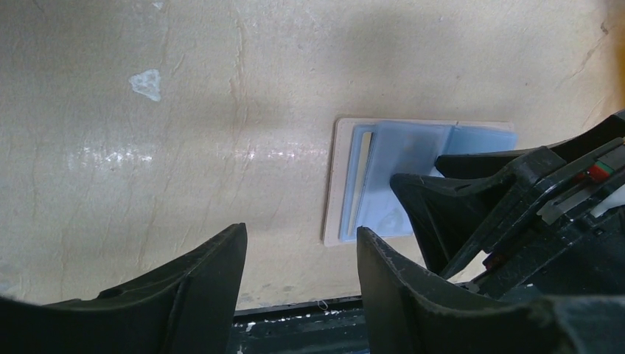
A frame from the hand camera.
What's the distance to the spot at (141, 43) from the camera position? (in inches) about 7 in
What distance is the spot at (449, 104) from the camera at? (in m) about 0.24 m
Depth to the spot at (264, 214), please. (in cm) about 23 cm
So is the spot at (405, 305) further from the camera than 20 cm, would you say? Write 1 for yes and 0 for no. 0
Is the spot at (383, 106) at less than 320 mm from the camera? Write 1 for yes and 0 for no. 1
